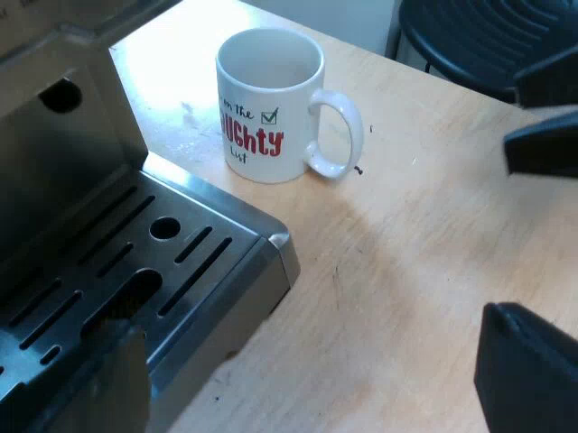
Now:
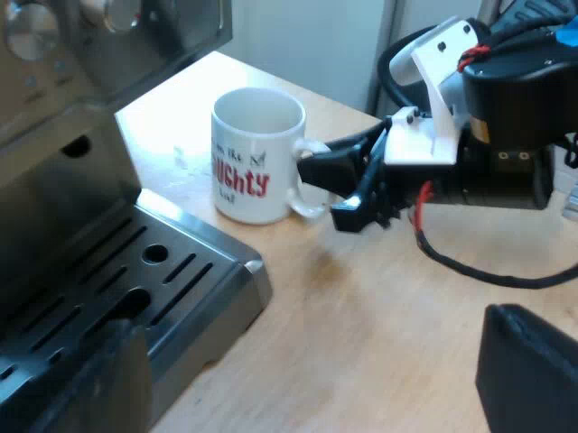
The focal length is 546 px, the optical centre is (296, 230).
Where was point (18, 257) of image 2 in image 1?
[4, 234]
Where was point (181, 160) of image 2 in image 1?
[191, 118]
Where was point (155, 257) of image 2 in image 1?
[166, 232]
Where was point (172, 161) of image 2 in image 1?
[180, 120]
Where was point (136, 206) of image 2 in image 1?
[142, 172]
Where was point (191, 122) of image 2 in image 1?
[200, 74]
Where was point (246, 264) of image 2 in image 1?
[270, 238]
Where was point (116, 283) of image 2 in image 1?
[120, 263]
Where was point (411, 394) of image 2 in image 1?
[462, 384]
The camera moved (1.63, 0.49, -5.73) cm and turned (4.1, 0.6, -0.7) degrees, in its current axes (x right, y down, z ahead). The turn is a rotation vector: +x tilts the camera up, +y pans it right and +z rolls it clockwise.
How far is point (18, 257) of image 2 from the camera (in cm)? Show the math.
In image 1: (4, 234)
Lens distortion: small
Without the rotation = (4, 234) rotated by (-4.1, -0.6, 0.7) degrees = (-5, 270)
Shift in x = -5 − 18 = -23 px
Pixels from centre = -5 − 296 = -301 px
Depth = (focal length × move right − pixels from centre × move ahead) / shift = (546 × 1.63 − (-301) × (-5.73)) / (-23) = (889.98 − 1724.73) / (-23) = -834.75 / (-23) = 36.3 cm
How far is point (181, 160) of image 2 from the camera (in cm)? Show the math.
In image 1: (191, 118)
Lens distortion: small
Without the rotation = (191, 118) rotated by (-4.1, -0.6, 0.7) degrees = (187, 157)
Shift in x = 187 − 181 = 6 px, too small to triangulate
Depth by eye ≈ 55.7 cm
